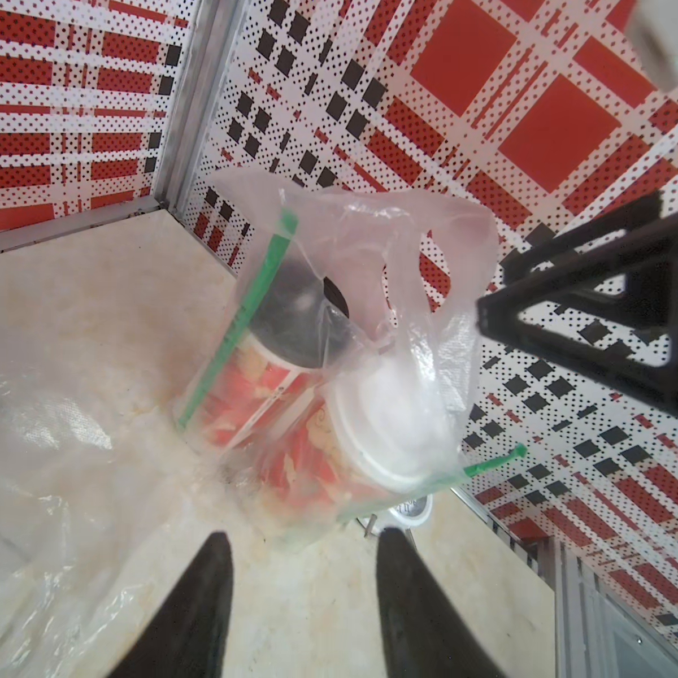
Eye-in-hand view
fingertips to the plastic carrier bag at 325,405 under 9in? yes
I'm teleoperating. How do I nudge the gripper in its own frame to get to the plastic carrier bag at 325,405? right by 0.6in / down by 2.3in / forward by 5.3in
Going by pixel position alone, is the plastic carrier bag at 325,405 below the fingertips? no
